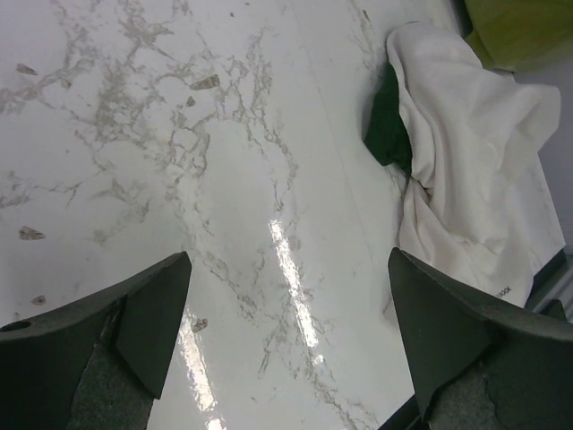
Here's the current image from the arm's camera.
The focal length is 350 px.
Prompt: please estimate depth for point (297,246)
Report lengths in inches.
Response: 10.8in.

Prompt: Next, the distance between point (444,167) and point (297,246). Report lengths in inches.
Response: 6.8in.

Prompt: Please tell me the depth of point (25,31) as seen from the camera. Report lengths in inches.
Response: 7.6in.

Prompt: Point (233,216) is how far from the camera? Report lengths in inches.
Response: 9.7in.

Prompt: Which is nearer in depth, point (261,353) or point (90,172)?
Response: Point (90,172).

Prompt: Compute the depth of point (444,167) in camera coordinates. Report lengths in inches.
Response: 13.3in.

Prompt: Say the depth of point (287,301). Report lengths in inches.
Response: 10.2in.

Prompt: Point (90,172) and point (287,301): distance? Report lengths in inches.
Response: 6.1in.

